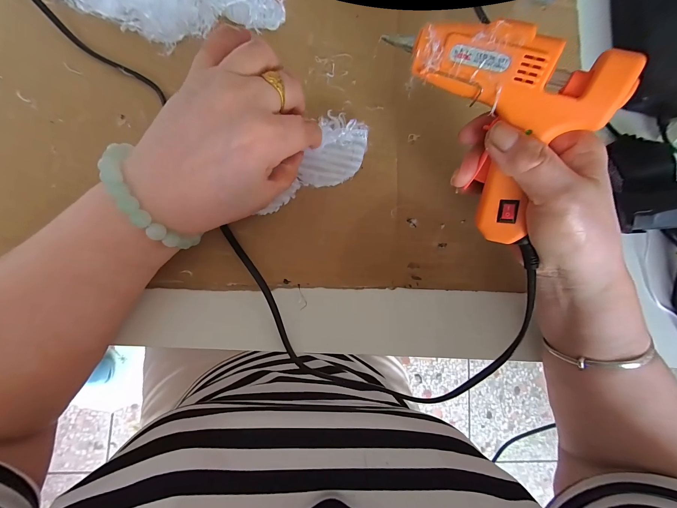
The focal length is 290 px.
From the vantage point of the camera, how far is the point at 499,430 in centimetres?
104.0

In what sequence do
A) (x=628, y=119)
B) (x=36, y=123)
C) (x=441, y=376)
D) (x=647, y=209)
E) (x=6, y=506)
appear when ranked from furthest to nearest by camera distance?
(x=441, y=376)
(x=628, y=119)
(x=647, y=209)
(x=36, y=123)
(x=6, y=506)

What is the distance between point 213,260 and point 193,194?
0.073 meters

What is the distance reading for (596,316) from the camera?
19.2 centimetres

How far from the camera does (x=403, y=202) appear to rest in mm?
251

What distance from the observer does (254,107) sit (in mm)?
157

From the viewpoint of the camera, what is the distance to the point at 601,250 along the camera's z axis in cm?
16.8

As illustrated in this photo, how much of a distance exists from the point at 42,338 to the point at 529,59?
299 mm

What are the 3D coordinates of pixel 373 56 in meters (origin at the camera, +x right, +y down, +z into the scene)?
(0.031, -0.174, 0.259)

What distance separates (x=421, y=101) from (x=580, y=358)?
0.235 m

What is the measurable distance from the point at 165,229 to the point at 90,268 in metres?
0.046

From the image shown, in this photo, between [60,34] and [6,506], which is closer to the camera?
[6,506]

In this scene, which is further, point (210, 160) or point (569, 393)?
point (569, 393)

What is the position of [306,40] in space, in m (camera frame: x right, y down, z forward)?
(-0.027, -0.182, 0.250)

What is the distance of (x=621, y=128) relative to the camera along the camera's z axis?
0.979 feet

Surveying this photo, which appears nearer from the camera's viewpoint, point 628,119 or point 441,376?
point 628,119

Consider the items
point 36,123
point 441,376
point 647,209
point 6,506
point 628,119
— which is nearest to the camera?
point 6,506

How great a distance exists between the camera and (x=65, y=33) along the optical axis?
0.219m

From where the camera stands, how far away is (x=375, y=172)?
0.810ft

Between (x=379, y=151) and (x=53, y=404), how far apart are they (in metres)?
0.284

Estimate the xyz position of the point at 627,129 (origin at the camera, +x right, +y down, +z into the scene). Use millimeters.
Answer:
(297, -128, 301)

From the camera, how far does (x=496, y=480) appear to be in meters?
0.174
